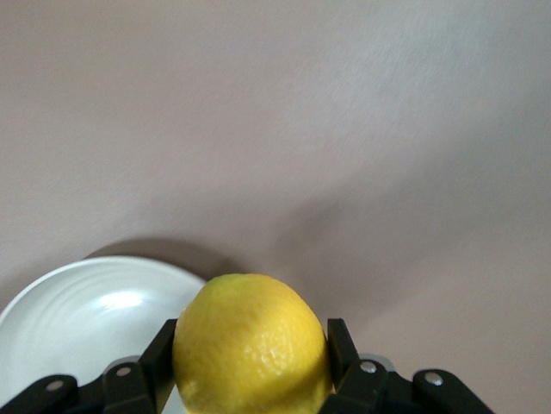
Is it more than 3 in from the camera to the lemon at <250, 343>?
yes
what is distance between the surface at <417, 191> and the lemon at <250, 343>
That's roughly 6.0 in.
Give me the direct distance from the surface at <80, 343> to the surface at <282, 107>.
~8.4 in
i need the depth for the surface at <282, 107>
It's about 8.4 in away.
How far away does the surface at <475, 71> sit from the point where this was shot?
It's roughly 8.0 in from the lens.
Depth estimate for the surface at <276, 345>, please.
That's 4.7 in.
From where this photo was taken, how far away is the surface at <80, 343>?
It's 9.1 in away.
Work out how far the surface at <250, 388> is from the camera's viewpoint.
Estimated at 4.4 in.
